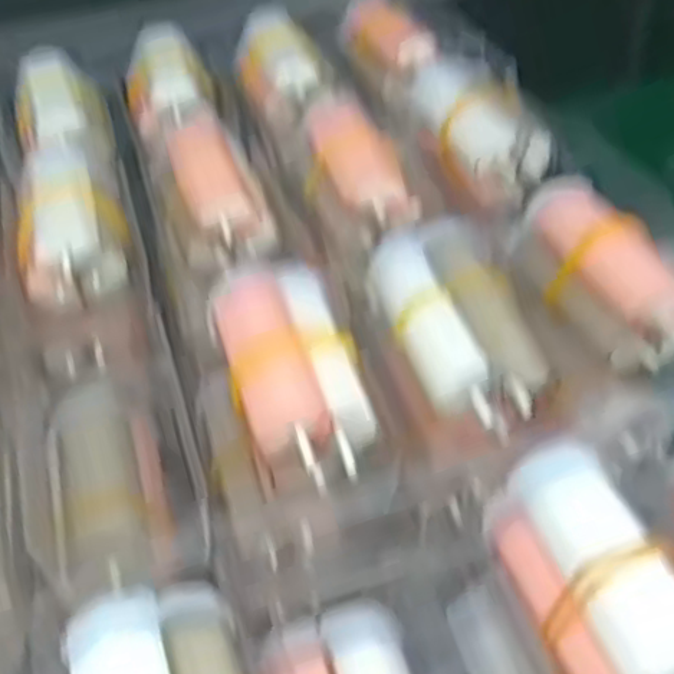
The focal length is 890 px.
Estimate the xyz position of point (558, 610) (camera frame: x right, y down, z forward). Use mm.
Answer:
(50, 62, 204)

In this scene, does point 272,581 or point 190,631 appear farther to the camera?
point 272,581

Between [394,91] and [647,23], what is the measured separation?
1302mm

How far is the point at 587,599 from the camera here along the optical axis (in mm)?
196

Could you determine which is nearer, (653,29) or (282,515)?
(282,515)

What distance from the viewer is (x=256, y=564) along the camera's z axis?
0.26 metres

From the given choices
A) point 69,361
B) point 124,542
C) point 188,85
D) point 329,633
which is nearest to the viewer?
point 329,633

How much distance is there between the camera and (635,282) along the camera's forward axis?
0.874 feet

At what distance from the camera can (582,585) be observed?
0.20 m

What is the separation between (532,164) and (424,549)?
0.481 feet

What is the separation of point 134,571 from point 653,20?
59.65 inches

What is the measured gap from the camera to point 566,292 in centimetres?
27.9

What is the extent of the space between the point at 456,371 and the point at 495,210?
4.07 inches

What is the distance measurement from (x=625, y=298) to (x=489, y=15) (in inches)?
56.53

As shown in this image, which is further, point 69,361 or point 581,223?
point 69,361

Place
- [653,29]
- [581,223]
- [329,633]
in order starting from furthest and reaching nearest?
[653,29], [581,223], [329,633]

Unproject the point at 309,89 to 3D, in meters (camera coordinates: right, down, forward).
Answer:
(-0.012, -0.106, 0.385)

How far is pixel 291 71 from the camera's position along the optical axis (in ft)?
1.27

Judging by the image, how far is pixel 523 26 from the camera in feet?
5.18

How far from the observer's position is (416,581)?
10.76 inches

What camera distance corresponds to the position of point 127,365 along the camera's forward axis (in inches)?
12.95

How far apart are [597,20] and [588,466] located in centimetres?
147.6

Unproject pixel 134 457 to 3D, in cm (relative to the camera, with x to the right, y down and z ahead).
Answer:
(-6.4, 3.8, 28.1)
